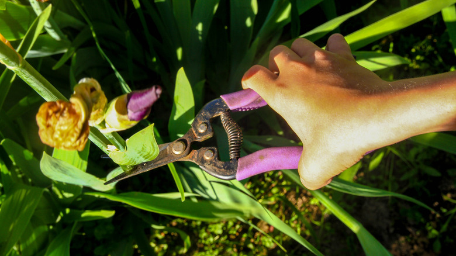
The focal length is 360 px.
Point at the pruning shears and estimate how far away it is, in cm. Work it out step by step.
Pixel: (234, 143)
Edges: (104, 183), (301, 146)
Apparent span = √((301 − 104)² + (183 − 146)²) = 200 px
Physical span ≈ 15.5 cm
Depth = focal length × physical span ÷ apparent span = 360 × 15.5 ÷ 200 = 27.9 cm
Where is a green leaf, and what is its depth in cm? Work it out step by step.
Pixel: (176, 206)
Edges: (85, 194), (245, 214)
Apparent span = √((245 − 85)² + (214 − 194)²) = 161 px
Physical span ≈ 14.9 cm
Depth = focal length × physical span ÷ apparent span = 360 × 14.9 ÷ 161 = 33.3 cm
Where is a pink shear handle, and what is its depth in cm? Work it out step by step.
Pixel: (268, 161)
Edges: (237, 169), (301, 152)
Apparent span = √((301 − 237)² + (169 − 152)²) = 66 px
Physical span ≈ 5.1 cm
Depth = focal length × physical span ÷ apparent span = 360 × 5.1 ÷ 66 = 27.8 cm
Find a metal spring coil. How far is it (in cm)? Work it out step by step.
Pixel: (232, 135)
Edges: (226, 111), (238, 158)
Apparent span = √((238 − 226)² + (158 − 111)²) = 49 px
Physical span ≈ 3.7 cm
Depth = focal length × physical span ÷ apparent span = 360 × 3.7 ÷ 49 = 27.2 cm
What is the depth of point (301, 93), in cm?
24.0
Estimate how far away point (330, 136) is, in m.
0.229
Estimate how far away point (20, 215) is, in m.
0.307
